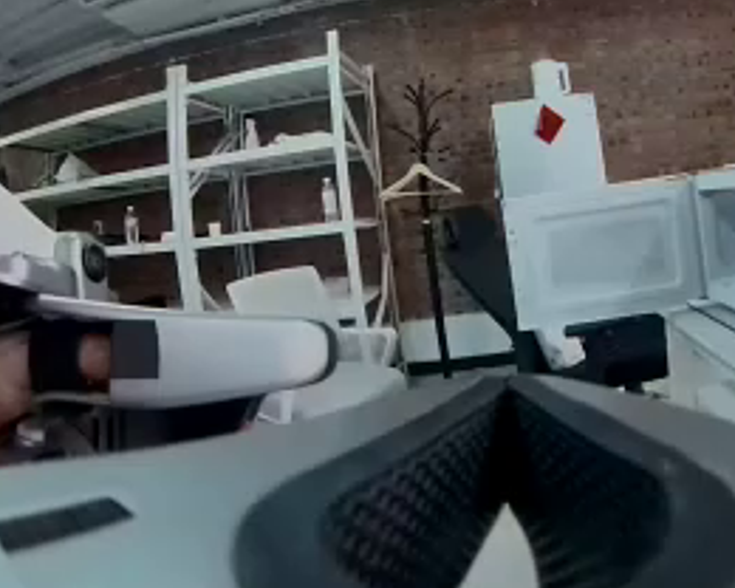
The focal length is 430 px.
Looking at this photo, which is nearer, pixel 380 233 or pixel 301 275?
pixel 301 275

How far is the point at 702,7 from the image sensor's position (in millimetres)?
1643

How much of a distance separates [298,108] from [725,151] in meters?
2.650

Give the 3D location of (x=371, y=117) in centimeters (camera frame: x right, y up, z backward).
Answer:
(-1.1, 101.8, -239.6)

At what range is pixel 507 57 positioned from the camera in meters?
2.124

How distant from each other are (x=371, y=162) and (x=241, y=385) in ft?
7.616

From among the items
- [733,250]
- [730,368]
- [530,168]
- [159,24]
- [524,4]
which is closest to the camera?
[730,368]

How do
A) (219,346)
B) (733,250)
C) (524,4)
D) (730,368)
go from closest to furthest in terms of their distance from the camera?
(219,346) < (730,368) < (733,250) < (524,4)

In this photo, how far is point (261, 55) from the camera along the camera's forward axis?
258.9 centimetres

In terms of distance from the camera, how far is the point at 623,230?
24.51 inches

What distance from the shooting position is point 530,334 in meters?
1.317

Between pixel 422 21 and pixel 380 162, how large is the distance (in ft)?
3.027

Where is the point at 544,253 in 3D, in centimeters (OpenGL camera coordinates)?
(29.3, 6.0, -67.9)

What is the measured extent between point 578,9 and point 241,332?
2732 millimetres

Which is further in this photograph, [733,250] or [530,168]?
[530,168]

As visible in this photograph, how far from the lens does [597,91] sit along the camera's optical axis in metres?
1.998

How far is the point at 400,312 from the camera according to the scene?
8.478 ft

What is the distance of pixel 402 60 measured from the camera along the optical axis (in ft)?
7.619

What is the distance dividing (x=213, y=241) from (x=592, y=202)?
2.053m

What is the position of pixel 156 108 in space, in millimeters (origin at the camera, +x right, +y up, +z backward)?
(-1301, 1000, -2398)

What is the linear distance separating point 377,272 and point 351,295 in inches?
13.84

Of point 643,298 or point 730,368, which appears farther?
point 643,298

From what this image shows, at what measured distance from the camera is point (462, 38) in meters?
2.183
